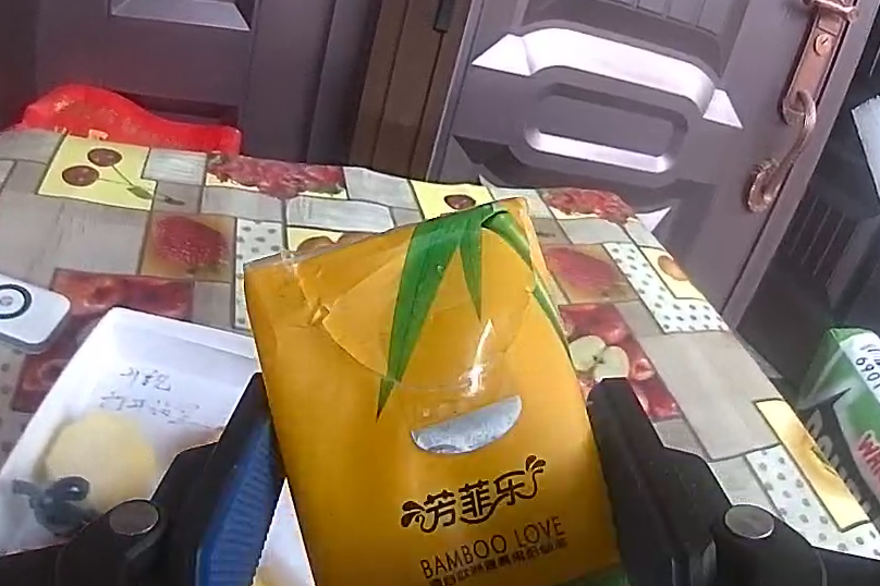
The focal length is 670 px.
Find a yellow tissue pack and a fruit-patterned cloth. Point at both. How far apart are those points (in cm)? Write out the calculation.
Yellow tissue pack: at (425, 448), depth ≈ 9.9 cm
Fruit-patterned cloth: at (120, 273), depth ≈ 52.7 cm
Difference in the image plane ≈ 26.7 cm
Depth difference = 52.7 - 9.9 = 42.8 cm
Straight-line distance = √(difference in the image plane² + depth difference²) = √(26.7² + 42.8²) = 50.4 cm
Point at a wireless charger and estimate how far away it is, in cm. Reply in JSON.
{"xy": [11, 312], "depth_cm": 43.0}
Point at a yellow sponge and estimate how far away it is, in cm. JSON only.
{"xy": [98, 453], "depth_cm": 34.5}
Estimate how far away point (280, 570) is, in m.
0.291
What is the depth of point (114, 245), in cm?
55.6
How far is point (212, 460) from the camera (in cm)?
8.9
